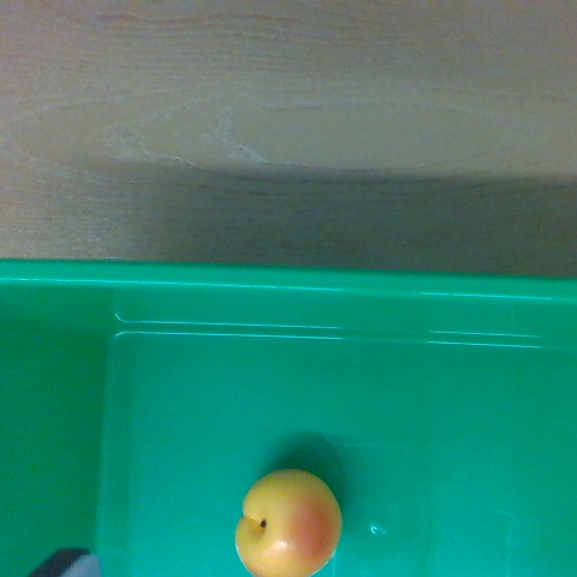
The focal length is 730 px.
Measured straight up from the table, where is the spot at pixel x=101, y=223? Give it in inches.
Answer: 0.0 inches
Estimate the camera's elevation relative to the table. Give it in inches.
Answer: 18.3 inches
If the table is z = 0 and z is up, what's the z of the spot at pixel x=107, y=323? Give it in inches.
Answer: 0.8 inches
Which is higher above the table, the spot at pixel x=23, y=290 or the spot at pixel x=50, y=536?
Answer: The spot at pixel x=23, y=290
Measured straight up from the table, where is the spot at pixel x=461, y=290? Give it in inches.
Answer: 5.2 inches
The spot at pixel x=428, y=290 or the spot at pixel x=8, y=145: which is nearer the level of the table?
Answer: The spot at pixel x=8, y=145
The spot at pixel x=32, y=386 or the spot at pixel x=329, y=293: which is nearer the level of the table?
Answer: The spot at pixel x=32, y=386
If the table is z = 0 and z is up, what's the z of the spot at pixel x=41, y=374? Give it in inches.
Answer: 3.0 inches
